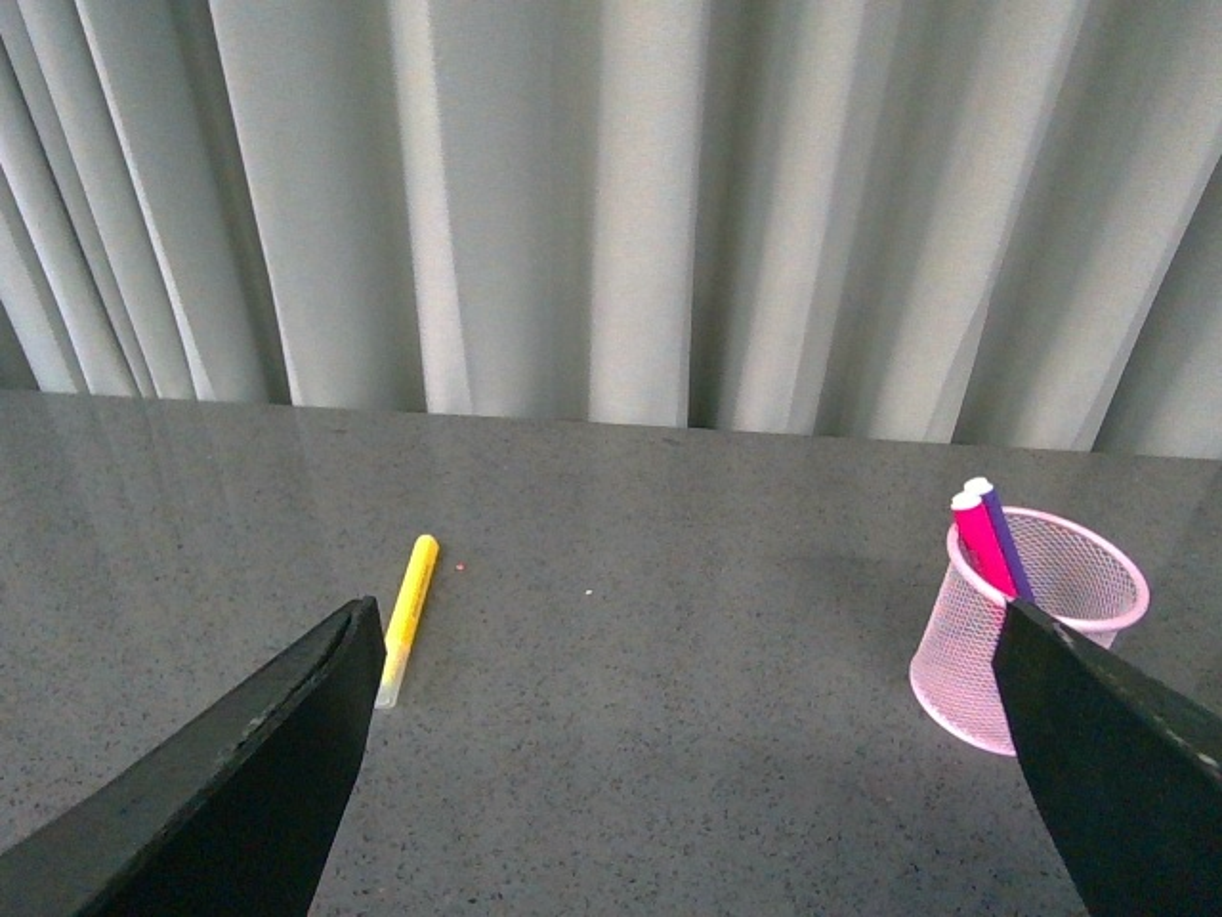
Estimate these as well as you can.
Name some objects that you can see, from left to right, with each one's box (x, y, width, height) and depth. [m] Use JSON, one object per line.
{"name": "white curtain", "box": [0, 0, 1222, 458], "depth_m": 0.594}
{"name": "yellow marker", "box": [374, 535, 65, 174], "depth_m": 0.441}
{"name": "pink mesh cup", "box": [909, 508, 240, 247], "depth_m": 0.391}
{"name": "pink marker", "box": [951, 491, 67, 107], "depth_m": 0.382}
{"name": "blue marker", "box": [964, 478, 71, 124], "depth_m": 0.374}

